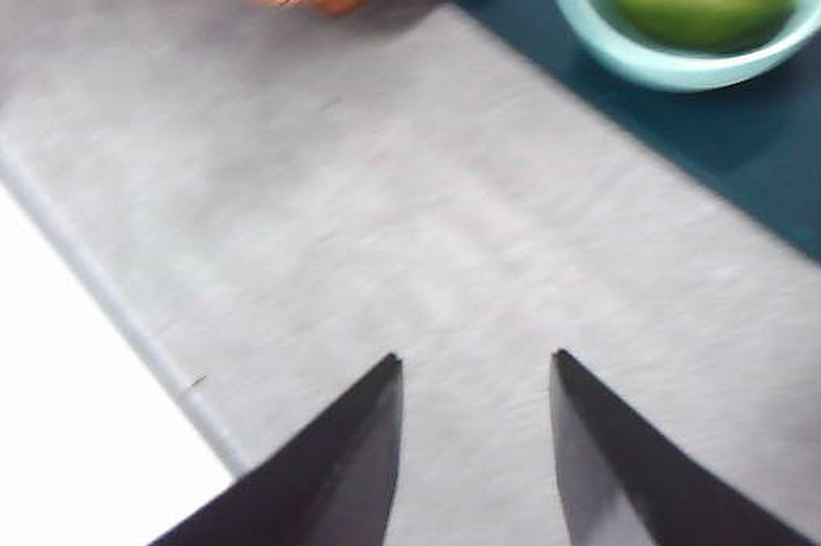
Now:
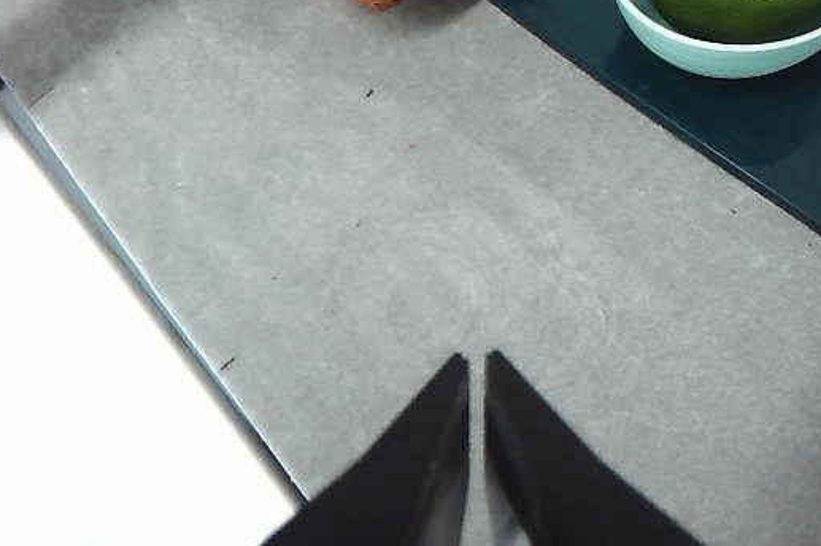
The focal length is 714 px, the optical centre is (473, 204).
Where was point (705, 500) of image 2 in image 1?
hidden
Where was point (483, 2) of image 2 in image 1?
[444, 5]
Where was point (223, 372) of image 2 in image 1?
[194, 389]
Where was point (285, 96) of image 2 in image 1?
[245, 106]
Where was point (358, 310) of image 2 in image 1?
[327, 327]
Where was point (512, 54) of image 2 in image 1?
[476, 61]
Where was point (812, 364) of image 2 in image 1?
[773, 373]
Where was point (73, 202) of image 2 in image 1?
[32, 220]
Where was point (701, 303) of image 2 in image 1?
[666, 315]
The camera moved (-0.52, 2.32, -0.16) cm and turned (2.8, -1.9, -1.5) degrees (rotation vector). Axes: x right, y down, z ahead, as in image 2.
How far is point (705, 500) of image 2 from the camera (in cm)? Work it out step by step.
Match in image 1: hidden, so can't triangulate
Estimated depth ≈ 28.4 cm
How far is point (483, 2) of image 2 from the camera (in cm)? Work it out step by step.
Match in image 1: (444, 5)
Lens distortion: small
Corrected for the turn = (444, 5) rotated by (-2.8, 1.9, 1.5) degrees = (473, 42)
Shift in y = 42 − 2 = 40 px
Pixels from centre = 42 − 204 = -162 px
Depth = (focal length × move down − pixels from centre × move ahead) / shift = (714 × 2.32 − (-162) × (-0.16)) / 40 = (1656.48 − 25.92) / 40 = 1630.56 / 40 = 40.8 cm
